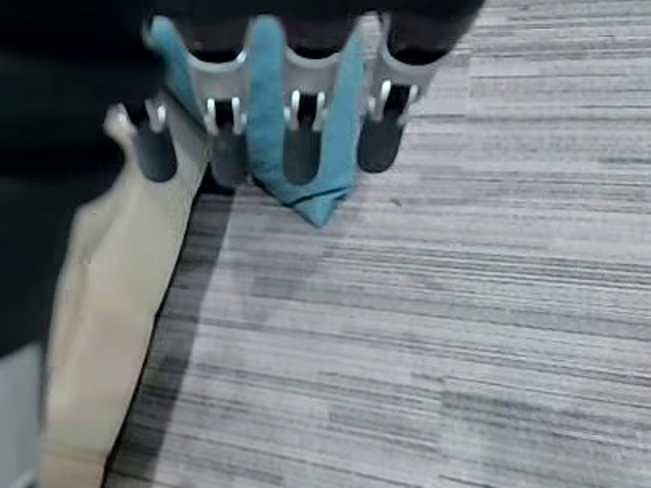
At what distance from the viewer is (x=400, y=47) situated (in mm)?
115

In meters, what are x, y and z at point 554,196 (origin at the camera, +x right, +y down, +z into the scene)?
(0.301, -0.063, 0.713)

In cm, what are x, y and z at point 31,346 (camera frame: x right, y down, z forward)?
(-3.7, 1.3, 6.0)

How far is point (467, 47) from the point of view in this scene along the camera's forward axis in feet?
2.75

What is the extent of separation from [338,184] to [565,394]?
0.39 meters

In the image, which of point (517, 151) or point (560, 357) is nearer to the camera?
point (560, 357)

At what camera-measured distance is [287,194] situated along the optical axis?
0.74 meters

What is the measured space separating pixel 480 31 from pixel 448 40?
829mm

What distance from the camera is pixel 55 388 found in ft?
1.71

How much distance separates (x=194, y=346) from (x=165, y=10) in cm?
68.1

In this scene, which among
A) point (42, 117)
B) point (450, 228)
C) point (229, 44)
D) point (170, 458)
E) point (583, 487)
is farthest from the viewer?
point (450, 228)

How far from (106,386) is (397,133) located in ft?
1.85

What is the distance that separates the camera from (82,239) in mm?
545

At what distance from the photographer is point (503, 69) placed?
2.655 feet

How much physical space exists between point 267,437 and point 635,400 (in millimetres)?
423

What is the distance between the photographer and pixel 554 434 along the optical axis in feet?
1.94

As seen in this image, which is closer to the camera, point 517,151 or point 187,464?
point 187,464

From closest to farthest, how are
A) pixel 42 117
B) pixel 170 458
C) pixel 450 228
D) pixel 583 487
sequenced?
pixel 42 117, pixel 583 487, pixel 170 458, pixel 450 228

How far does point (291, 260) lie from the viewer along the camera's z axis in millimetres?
734

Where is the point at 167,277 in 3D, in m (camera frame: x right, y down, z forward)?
(-0.226, 0.048, 0.697)

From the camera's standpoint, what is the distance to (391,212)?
741 millimetres

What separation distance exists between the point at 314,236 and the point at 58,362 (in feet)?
1.25
